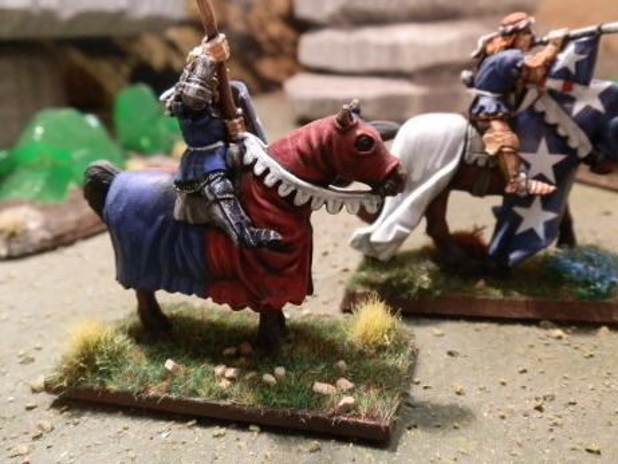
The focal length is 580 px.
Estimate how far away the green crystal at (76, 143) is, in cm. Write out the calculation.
Edges: (29, 121), (123, 165)
Physical size ≈ 3.9 cm
Size in the image = √((123 - 29)² + (165 - 121)²) = 104 px
Depth = focal length × physical size / size in the image = 580 × 3.9 / 104 = 21.8 cm
